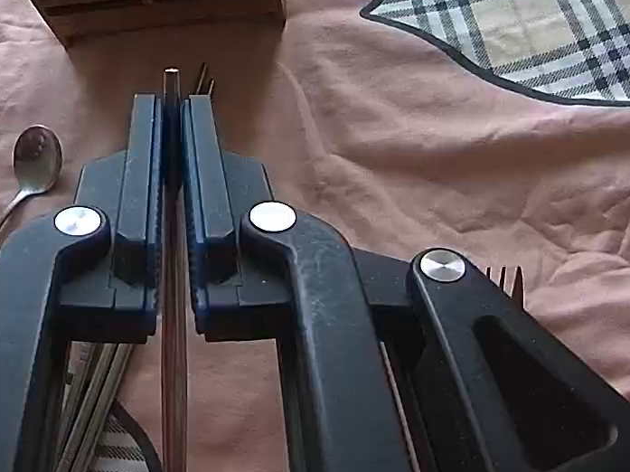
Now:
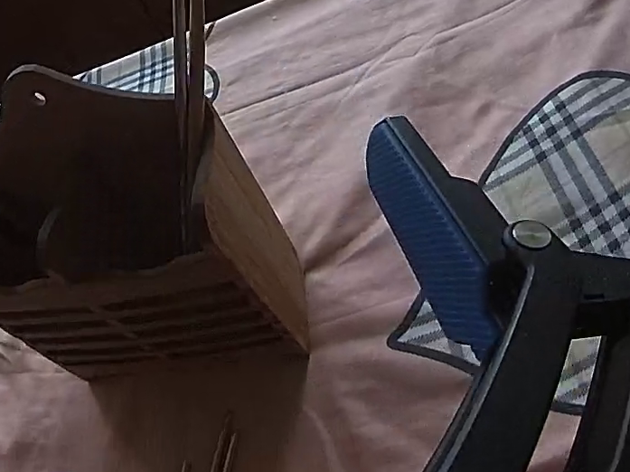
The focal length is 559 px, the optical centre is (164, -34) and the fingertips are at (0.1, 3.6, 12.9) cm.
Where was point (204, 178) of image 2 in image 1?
out of view
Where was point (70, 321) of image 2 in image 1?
out of view
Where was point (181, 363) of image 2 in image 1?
[162, 15]
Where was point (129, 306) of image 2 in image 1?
out of view
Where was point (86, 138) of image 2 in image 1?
out of view
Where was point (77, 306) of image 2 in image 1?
out of view
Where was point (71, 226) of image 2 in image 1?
out of view
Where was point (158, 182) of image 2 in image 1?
out of view
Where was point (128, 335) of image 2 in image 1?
out of view
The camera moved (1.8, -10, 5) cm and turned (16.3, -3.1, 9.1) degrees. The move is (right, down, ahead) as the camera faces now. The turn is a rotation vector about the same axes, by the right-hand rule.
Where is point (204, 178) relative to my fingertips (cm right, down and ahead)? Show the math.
Same point in image 1: out of view, so can't triangulate
Depth by eye ≈ 20.0 cm
Right of the camera ≈ 1.5 cm
Down from the camera ≈ 8.0 cm
From the fingertips = (right, down, depth) - fingertips = (1.5, 8.0, 20.0) - (0.1, 3.6, 12.9) = (1.4, 4.4, 7.1) cm
Is that point where the fingertips would close? no
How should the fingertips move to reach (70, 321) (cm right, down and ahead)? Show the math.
Same point in image 1: out of view, so can't triangulate
Depth by eye ≈ 22.4 cm
Right of the camera ≈ -4.5 cm
Down from the camera ≈ 16.9 cm
From the fingertips = (right, down, depth) - fingertips = (-4.5, 16.9, 22.4) - (0.1, 3.6, 12.9) = (-4.6, 13.3, 9.5) cm
Is that point where the fingertips would close? no
